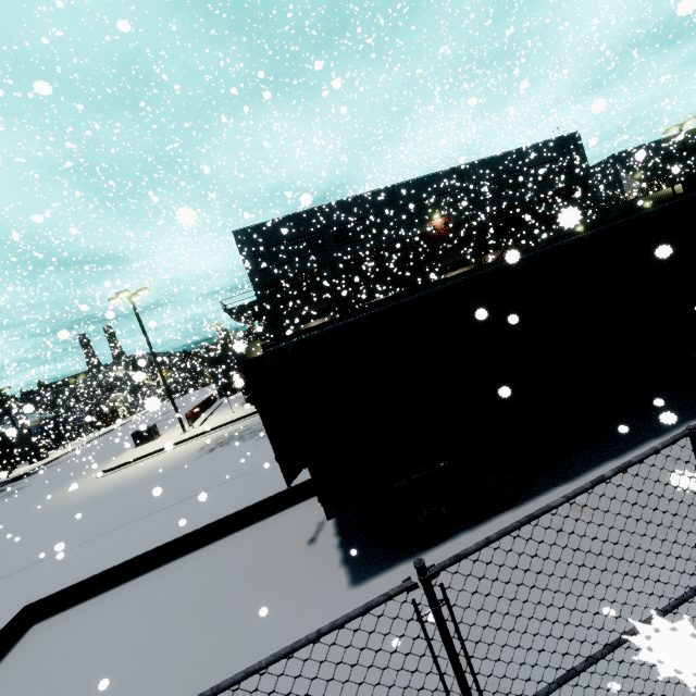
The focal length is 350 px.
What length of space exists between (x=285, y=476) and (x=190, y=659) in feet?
9.38

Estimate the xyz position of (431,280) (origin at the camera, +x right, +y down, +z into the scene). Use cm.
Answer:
(883, -721, 3694)

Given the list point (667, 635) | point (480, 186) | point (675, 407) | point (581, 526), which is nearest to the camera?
point (667, 635)

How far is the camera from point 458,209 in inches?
1478

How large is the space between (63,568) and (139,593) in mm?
3178

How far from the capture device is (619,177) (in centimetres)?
6138

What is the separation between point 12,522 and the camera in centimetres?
1703

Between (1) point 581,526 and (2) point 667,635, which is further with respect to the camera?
(1) point 581,526

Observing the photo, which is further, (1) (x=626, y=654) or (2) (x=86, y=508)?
(2) (x=86, y=508)

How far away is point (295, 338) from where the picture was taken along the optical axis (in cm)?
523

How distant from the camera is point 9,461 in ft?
108

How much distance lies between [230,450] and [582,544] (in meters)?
14.0

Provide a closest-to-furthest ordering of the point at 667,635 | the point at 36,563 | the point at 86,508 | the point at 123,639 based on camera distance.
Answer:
the point at 667,635 < the point at 123,639 < the point at 36,563 < the point at 86,508

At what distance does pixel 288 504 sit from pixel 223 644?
3.78m

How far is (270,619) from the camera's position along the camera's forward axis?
17.6 feet

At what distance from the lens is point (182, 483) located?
13.3 m

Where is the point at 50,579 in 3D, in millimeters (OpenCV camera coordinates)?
(-7211, 5603, 8438)

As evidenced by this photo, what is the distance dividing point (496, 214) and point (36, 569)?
4347cm

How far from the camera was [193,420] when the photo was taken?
27.1 meters

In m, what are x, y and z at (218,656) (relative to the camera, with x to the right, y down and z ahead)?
(-1.87, 4.44, 5.01)

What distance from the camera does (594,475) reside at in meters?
5.92

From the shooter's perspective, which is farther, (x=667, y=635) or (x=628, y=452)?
(x=628, y=452)

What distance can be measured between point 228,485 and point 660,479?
1004 cm
